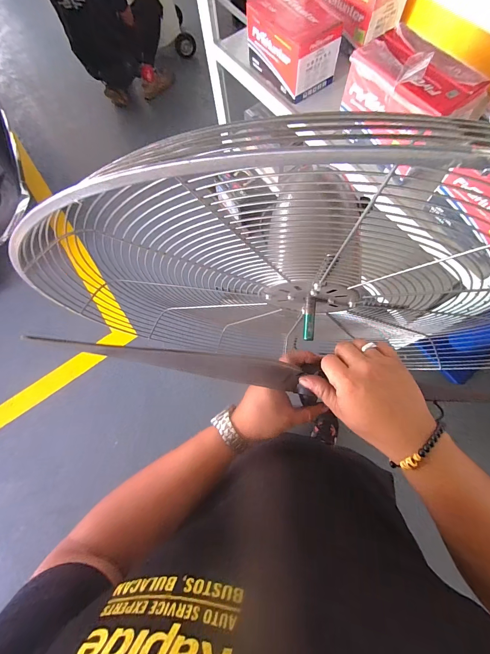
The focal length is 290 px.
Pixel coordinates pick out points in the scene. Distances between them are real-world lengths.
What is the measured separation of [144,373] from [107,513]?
119.7cm

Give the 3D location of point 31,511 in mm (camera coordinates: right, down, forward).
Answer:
(-961, 823, 1439)

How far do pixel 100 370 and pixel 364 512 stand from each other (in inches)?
56.61

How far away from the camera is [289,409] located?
385 millimetres

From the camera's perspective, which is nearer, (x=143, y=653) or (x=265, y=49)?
(x=143, y=653)

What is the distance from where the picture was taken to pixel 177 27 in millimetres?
1832

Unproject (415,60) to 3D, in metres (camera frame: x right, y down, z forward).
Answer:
(0.429, -0.673, 0.666)

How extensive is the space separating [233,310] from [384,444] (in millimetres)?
462

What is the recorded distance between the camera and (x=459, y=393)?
1634mm

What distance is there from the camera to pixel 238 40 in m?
1.07

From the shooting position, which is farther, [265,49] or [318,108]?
[318,108]

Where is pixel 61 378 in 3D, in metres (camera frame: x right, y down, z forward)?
(-0.952, 0.257, 1.595)

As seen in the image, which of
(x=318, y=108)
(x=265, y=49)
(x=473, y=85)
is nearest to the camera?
(x=473, y=85)

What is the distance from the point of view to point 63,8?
1376 mm

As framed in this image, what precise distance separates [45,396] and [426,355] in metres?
1.75

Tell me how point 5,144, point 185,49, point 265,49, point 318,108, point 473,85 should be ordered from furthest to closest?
point 185,49 > point 5,144 > point 318,108 > point 265,49 > point 473,85

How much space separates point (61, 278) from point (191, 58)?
2.41 meters

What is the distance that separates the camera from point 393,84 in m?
0.67

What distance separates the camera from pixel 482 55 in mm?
868

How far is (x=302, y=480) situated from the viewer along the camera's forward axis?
464 mm

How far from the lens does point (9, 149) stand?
4.800 feet

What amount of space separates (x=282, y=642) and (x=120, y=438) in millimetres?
1271

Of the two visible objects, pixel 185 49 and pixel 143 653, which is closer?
pixel 143 653
